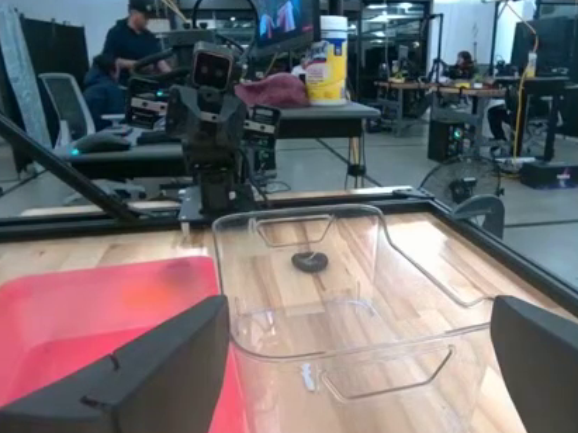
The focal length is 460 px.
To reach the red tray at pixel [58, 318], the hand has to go left.
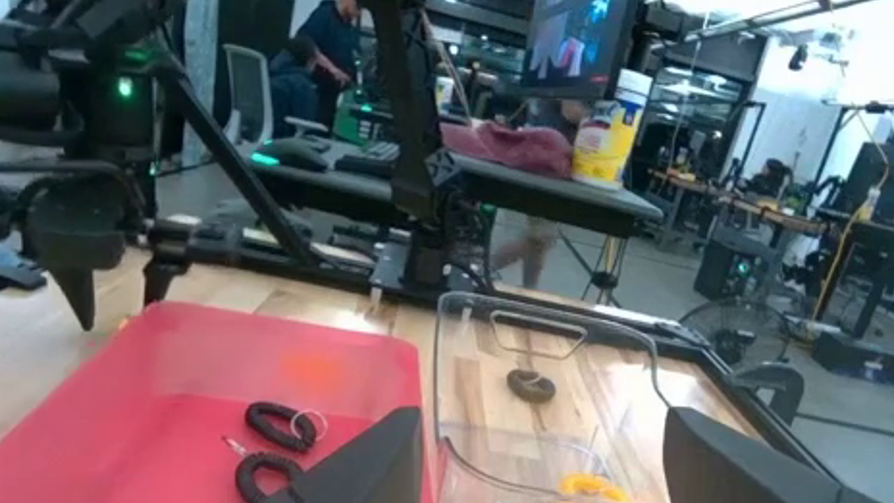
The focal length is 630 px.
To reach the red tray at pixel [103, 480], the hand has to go left.
